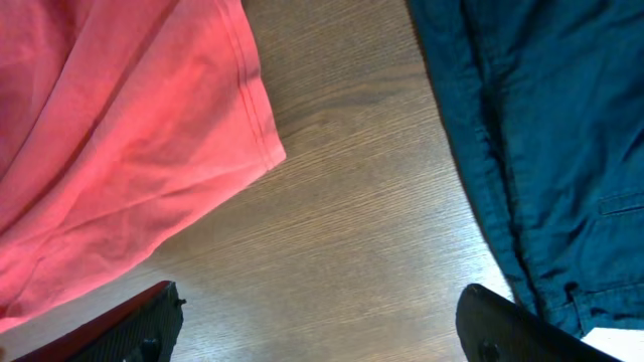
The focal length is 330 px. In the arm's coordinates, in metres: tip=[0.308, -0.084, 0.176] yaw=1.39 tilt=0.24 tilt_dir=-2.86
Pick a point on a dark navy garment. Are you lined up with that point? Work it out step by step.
Dark navy garment: at (535, 60)
Where the gripper would land: (345, 175)
Error right in the image ≈ 0.131 m
Error up in the image ≈ 0.089 m
Image right, in the arm's axes = (cos(yaw), sin(yaw)) = (cos(1.39), sin(1.39)) = (0.180, 0.984)
Image up, in the arm's axes = (-sin(yaw), cos(yaw)) = (-0.984, 0.180)
Move = error right × image right + error up × image up = 0.131 × (0.180, 0.984) + 0.089 × (-0.984, 0.180) = (-0.064, 0.145) m
Target = tip + move = (0.308, -0.084) + (-0.064, 0.145) = (0.244, 0.061) m
Length of the move = √((-0.064)² + 0.145²) = 0.158 m
Lined up (within 0.02 m)? 0.158 ≥ 0.02, so no
